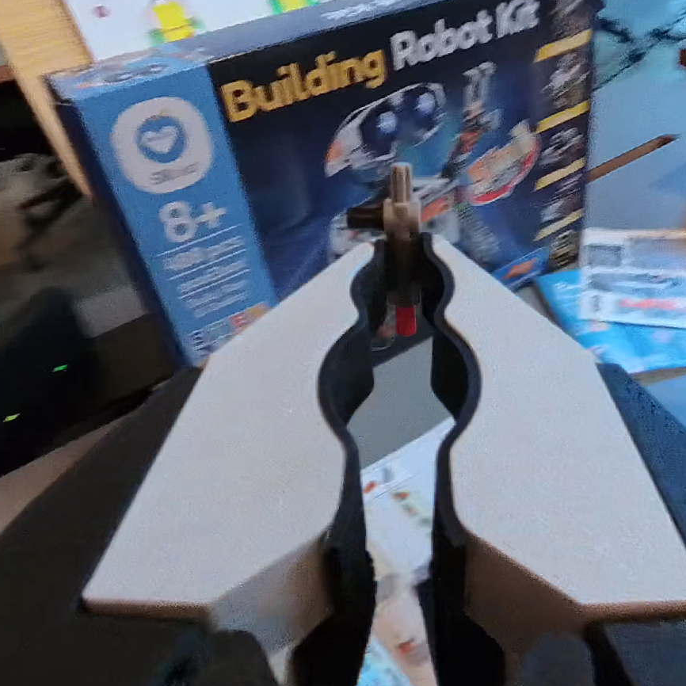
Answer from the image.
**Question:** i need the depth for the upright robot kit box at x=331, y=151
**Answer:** About 34.3 centimeters.

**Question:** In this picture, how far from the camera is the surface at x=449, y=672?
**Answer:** About 27.3 centimeters.

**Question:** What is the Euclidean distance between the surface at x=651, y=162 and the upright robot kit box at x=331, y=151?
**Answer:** About 42.4 centimeters.

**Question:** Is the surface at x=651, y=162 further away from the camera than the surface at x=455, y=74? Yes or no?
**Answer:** Yes.

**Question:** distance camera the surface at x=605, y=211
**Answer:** About 55.0 centimeters.

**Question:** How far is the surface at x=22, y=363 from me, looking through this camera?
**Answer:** About 47.4 centimeters.

